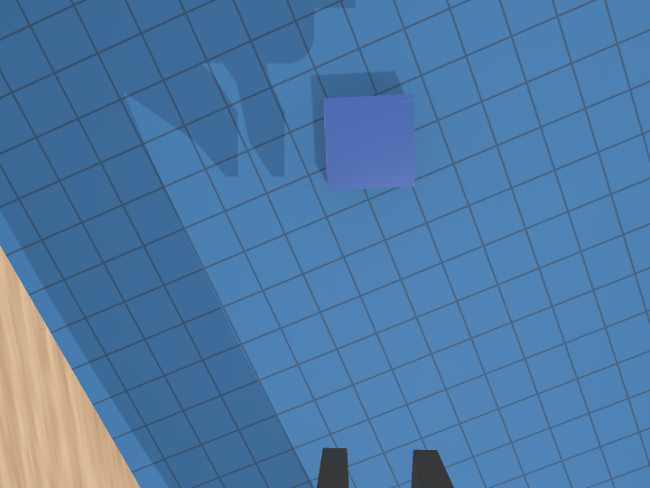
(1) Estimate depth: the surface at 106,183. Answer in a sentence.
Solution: In camera coordinates, the surface at 106,183 has a depth of 0.220m.
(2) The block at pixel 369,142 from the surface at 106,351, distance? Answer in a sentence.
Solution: The direct distance between the block at pixel 369,142 and the surface at 106,351 works out to 0.139m.
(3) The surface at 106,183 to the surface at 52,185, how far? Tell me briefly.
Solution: Straight-line distance, the surface at 106,183 to the surface at 52,185: 0.021m.
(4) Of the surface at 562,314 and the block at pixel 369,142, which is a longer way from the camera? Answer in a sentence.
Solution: Of the surface at 562,314 and the block at pixel 369,142, the one farther from the camera is the surface at 562,314.
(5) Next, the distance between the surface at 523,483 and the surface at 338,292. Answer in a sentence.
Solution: In the real scene, the surface at 523,483 and the surface at 338,292 are separated by 0.123m, point to point.
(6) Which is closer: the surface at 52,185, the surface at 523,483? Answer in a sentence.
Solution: Between the surface at 52,185 and the surface at 523,483, the one more in the foreground is the surface at 52,185.
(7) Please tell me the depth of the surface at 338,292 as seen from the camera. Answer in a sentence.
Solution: The image puts the surface at 338,292 at a depth of 0.232m.
